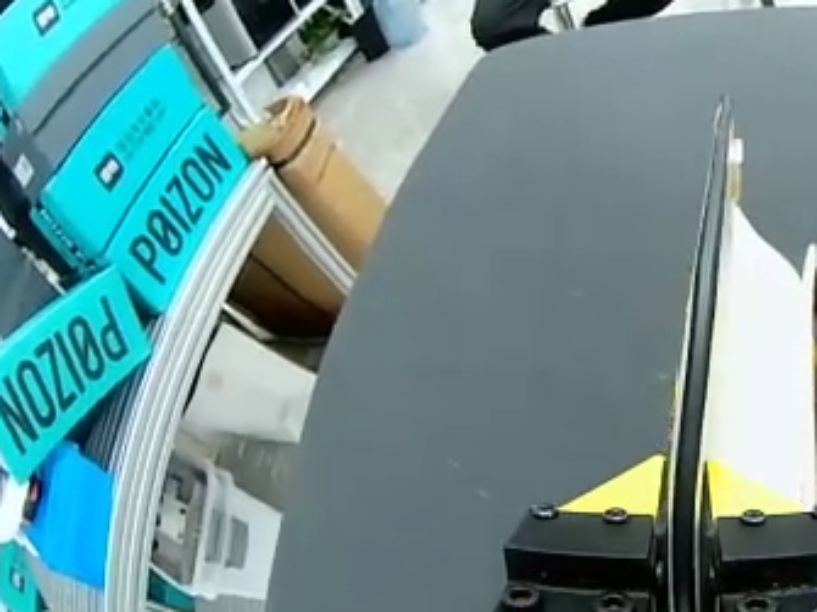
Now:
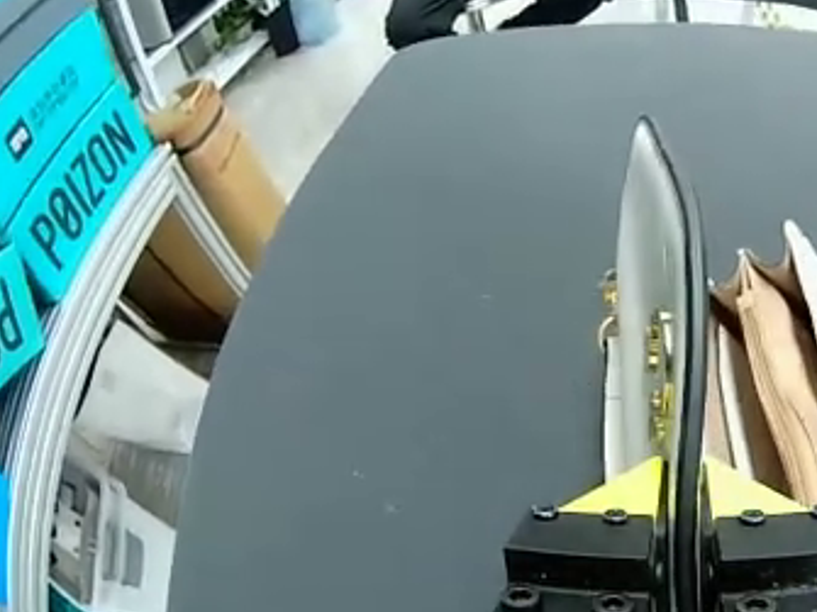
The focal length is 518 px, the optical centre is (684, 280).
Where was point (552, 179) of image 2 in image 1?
[638, 175]
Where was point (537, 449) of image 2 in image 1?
[622, 436]
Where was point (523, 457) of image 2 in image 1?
[609, 443]
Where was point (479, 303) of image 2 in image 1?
[570, 299]
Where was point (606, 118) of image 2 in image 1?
[690, 107]
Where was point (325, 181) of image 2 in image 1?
[420, 188]
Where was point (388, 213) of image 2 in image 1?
[483, 216]
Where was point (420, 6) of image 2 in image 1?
[503, 5]
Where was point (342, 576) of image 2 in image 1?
[437, 553]
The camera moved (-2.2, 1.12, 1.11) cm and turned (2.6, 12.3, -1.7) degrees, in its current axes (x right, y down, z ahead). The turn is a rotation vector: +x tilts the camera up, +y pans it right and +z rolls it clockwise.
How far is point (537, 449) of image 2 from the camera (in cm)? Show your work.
Match in image 1: (622, 436)
Lens distortion: too large to triangulate
Estimated depth ≈ 28.5 cm
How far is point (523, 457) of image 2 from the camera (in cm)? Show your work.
Match in image 1: (609, 443)
Lens distortion: too large to triangulate
Estimated depth ≈ 28.2 cm
